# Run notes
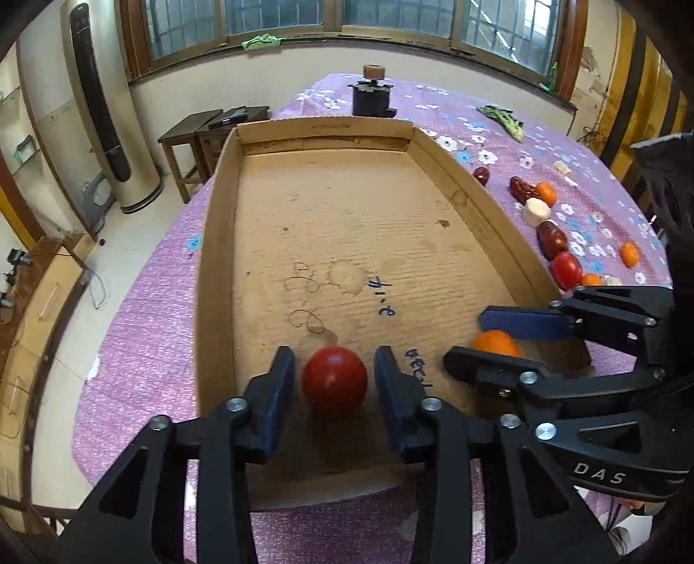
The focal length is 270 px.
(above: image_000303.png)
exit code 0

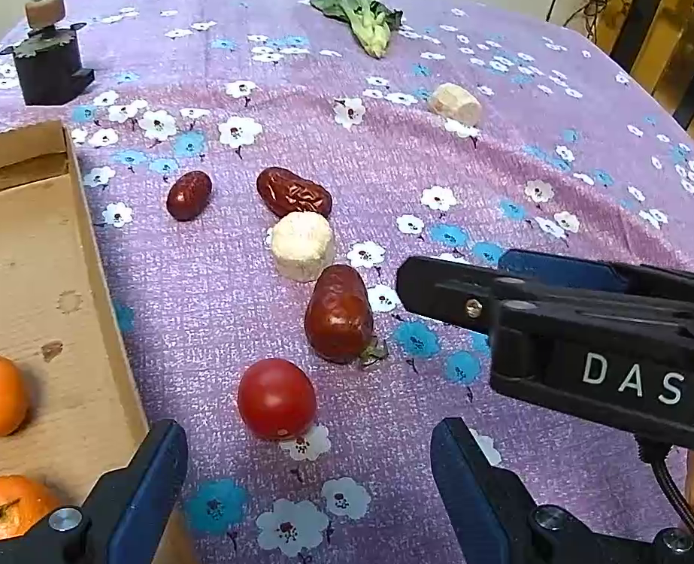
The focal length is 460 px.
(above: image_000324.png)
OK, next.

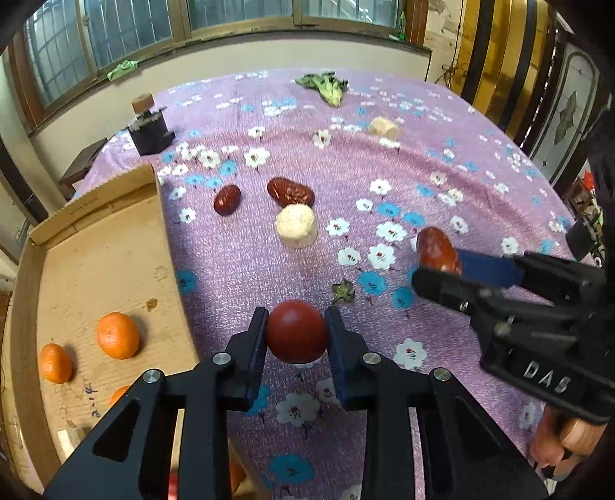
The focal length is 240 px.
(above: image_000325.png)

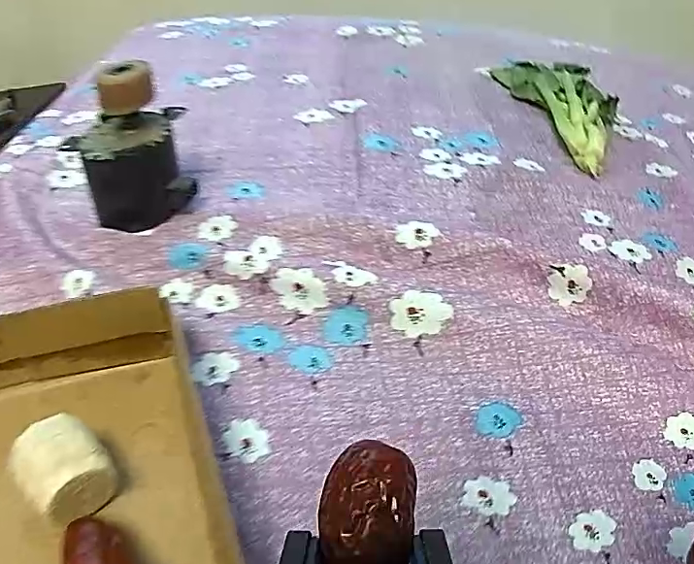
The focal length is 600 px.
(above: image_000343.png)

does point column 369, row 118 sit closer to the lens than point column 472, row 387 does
No
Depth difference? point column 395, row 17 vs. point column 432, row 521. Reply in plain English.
Looks like 101 cm.
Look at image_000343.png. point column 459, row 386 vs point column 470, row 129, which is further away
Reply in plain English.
Probably point column 470, row 129.
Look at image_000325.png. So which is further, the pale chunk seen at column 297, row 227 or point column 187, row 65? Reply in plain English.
The more distant is point column 187, row 65.
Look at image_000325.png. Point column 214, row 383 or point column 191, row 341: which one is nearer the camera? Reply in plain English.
It looks like point column 214, row 383 is nearer.
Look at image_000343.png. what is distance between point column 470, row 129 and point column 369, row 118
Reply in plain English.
Roughly 8 cm in a straight line.
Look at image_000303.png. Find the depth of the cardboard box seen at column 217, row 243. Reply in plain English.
The camera is 15 cm from the cardboard box seen at column 217, row 243.
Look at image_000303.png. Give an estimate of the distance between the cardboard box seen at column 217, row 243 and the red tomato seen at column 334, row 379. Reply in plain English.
About 11 cm.
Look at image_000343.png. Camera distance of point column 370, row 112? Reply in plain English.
45 cm or so.
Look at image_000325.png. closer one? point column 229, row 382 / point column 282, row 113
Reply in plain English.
Point column 229, row 382 sits closer.
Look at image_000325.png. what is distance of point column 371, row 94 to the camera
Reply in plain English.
Point column 371, row 94 sits about 40 cm away.
